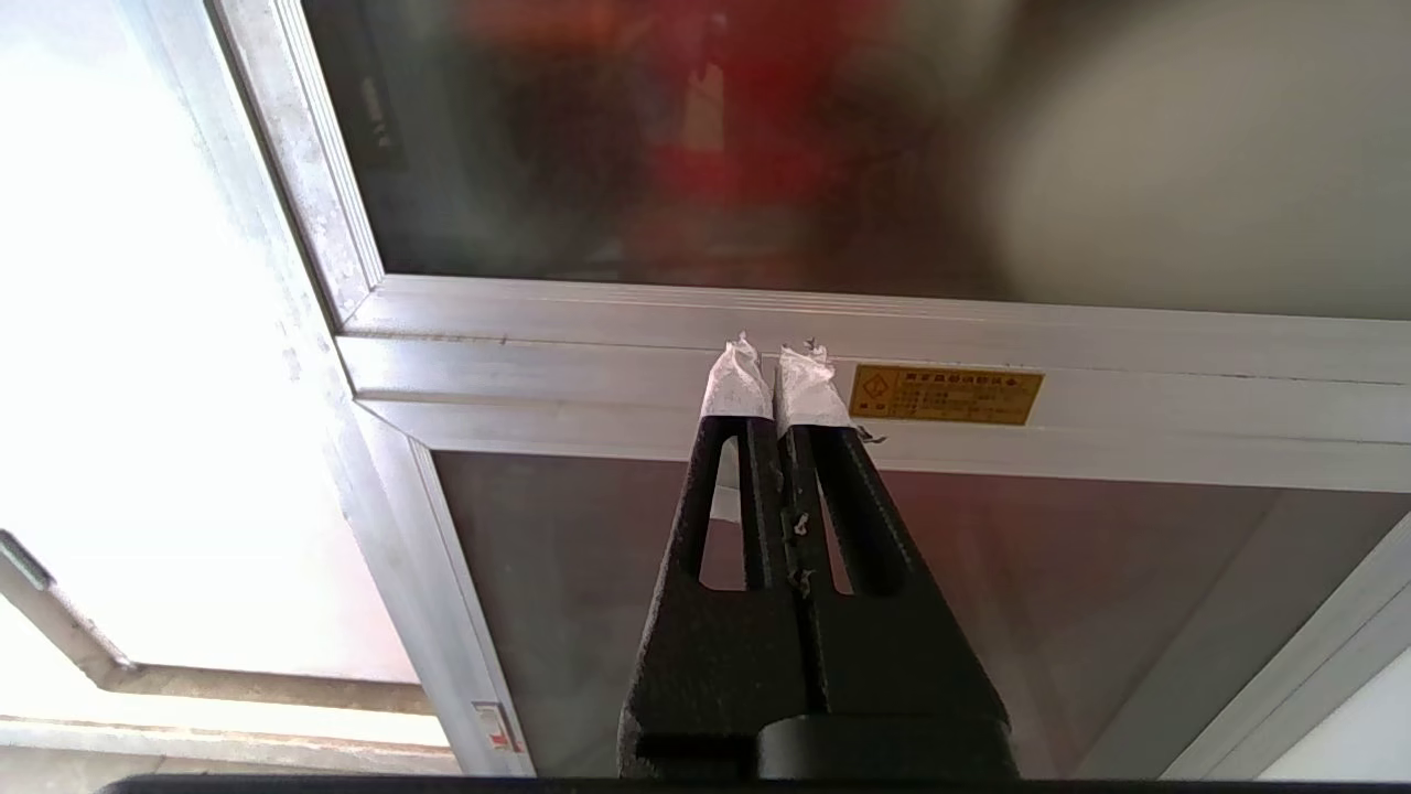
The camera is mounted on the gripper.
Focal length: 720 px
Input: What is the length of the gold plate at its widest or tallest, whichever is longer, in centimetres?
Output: 10.2 cm
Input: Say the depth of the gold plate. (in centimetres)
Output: 39.1 cm
